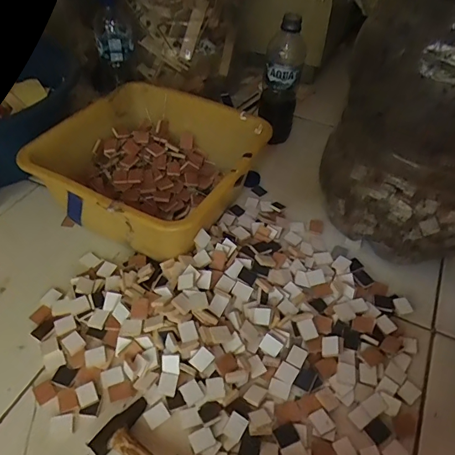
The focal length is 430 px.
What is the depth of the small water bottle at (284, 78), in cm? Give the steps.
Edges: (293, 13), (269, 143)
Physical size ~ 23.0 cm
Size in the image = sqrt((293 - 269)**2 + (143 - 13)**2) = 132 px
Depth = focal length * physical size / size in the image = 430 * 23.0 / 132 = 74.9 cm
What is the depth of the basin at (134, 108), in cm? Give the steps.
Edges: (35, 138), (218, 219)
Physical size ~ 29.5 cm
Size in the image = sqrt((218 - 35)**2 + (219 - 138)**2) = 200 px
Depth = focal length * physical size / size in the image = 430 * 29.5 / 200 = 63.4 cm
